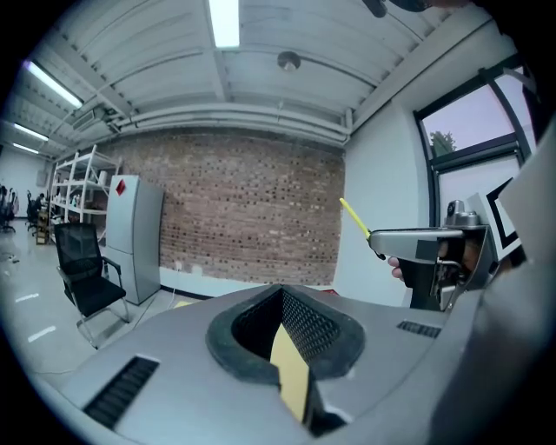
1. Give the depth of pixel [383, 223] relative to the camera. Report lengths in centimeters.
109.8 cm
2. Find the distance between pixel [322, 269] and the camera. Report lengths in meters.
1.800 m
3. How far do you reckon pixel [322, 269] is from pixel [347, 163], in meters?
1.637 m
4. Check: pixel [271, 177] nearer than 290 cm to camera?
yes
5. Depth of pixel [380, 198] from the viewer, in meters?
1.162 m
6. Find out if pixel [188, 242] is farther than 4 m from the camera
no
